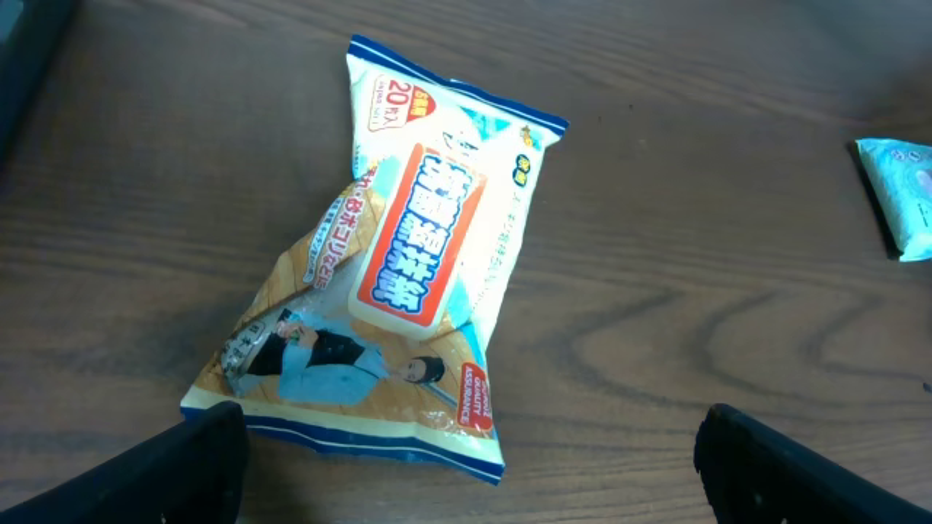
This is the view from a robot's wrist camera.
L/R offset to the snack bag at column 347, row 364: Left: 2.1 inches.
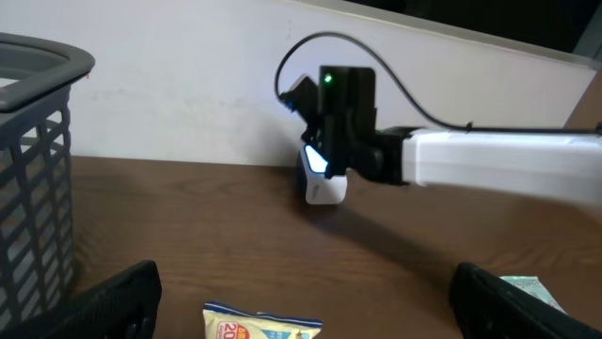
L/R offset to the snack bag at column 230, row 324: Left: 3.0 inches.
